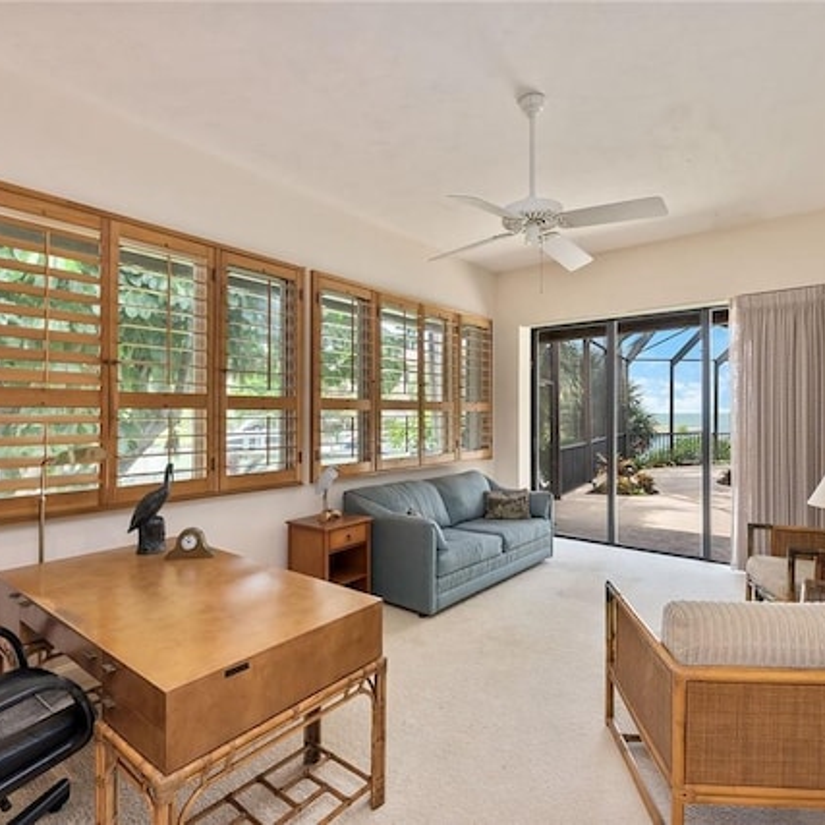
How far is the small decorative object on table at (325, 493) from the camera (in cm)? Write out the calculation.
Endpoints: (328, 466), (328, 520)
Actual size: about 38.8 cm
Apparent size = 520 - 466 = 54 px
Focal length: about 530 px
Depth = focal length * actual size / apparent size = 530 * 38.8 / 54 = 380.8 cm
